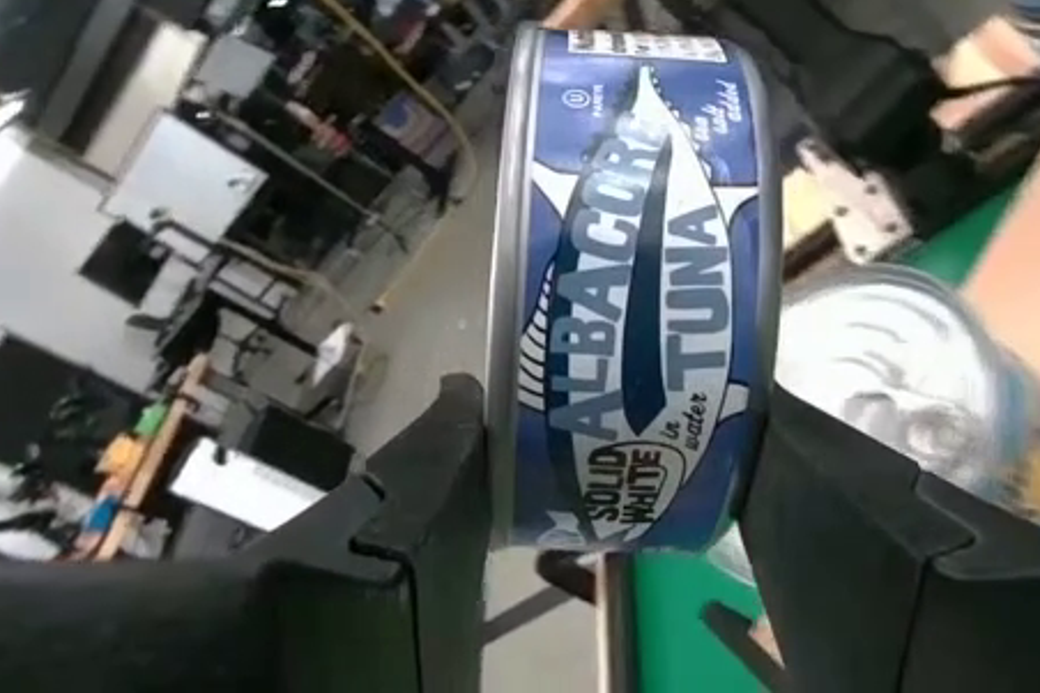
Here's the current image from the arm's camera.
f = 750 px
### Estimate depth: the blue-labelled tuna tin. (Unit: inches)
3.3

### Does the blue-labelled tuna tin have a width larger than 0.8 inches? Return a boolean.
true

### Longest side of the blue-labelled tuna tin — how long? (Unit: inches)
2.7

